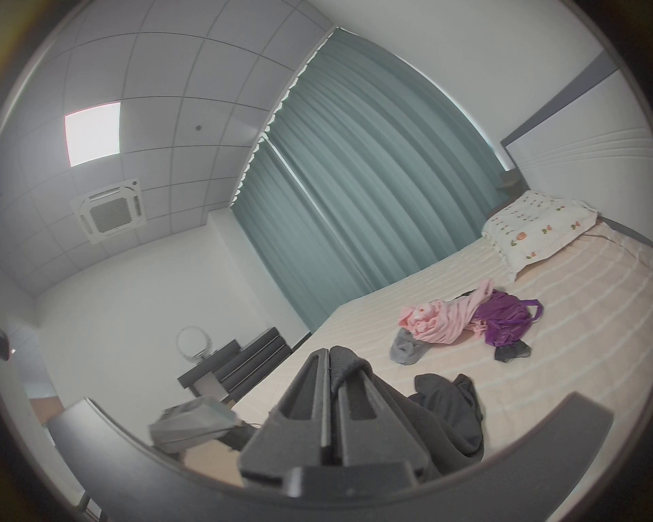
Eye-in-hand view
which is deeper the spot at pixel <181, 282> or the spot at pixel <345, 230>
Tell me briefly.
The spot at pixel <181, 282> lies farther out.
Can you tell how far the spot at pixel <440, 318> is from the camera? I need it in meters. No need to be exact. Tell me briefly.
Its depth is about 0.5 metres.
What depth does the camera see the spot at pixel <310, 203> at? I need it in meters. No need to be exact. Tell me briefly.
Somewhere near 2.1 metres.
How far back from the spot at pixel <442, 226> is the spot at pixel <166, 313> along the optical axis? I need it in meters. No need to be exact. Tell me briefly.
0.7 metres more distance.
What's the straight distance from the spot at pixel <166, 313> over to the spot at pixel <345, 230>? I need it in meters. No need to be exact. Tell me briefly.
Best guess: 2.9 metres.
